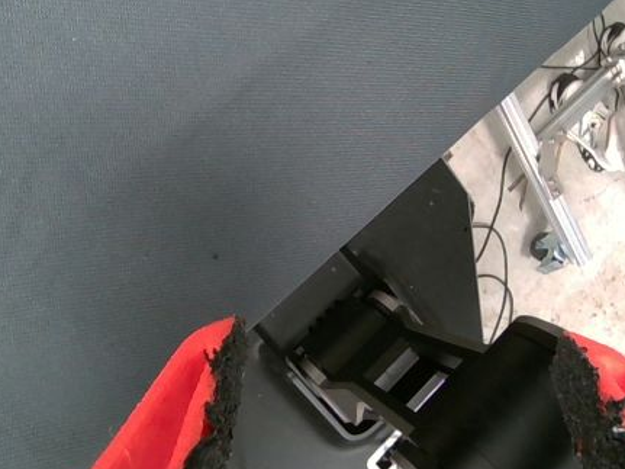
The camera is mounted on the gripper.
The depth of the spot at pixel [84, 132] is 0.156 m.
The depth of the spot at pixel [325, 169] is 0.186 m.
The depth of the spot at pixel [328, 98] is 0.182 m.
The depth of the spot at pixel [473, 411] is 0.456 m.
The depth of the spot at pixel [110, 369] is 0.170 m.
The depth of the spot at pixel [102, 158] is 0.159 m.
